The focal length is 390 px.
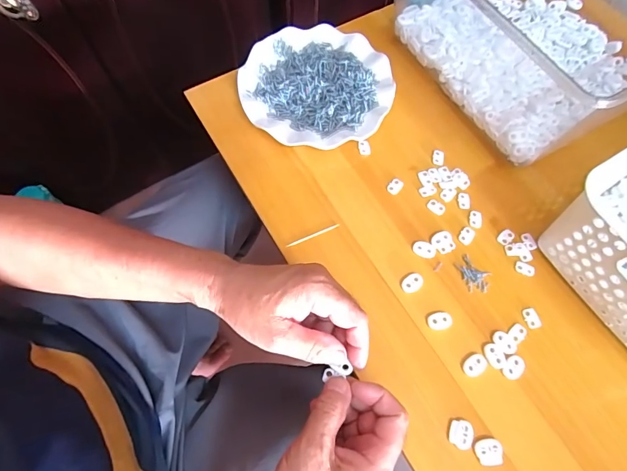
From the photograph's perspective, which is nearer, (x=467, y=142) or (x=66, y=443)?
(x=66, y=443)

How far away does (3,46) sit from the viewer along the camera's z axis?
0.55m

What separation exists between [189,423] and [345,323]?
0.25 meters

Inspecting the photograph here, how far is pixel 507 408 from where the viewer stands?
34.6 centimetres

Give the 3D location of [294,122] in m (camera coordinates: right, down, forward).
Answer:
(-0.022, -0.134, 0.460)

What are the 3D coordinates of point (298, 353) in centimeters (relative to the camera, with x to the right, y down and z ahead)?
(-1.1, 9.0, 29.6)

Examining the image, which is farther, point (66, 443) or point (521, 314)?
point (521, 314)

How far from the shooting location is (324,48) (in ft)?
1.65

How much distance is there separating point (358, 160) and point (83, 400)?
0.36m

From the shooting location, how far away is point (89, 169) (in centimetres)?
70.4

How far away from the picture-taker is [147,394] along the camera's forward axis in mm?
403

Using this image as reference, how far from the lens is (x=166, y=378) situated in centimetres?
41.3

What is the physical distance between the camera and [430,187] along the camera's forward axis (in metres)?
0.44

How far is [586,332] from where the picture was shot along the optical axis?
379 mm

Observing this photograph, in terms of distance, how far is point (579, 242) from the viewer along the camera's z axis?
0.34 m

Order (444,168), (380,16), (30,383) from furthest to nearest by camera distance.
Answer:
(380,16) → (444,168) → (30,383)

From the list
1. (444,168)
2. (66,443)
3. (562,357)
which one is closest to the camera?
(66,443)

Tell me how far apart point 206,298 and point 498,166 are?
1.172 ft

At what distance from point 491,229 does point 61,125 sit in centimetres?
67.0

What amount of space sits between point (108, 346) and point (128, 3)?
1.734 feet

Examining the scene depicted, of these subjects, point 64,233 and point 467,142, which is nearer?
point 64,233

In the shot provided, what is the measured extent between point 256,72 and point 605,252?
0.41 m

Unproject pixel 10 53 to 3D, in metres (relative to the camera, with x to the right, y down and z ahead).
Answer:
(-0.437, -0.263, 0.560)
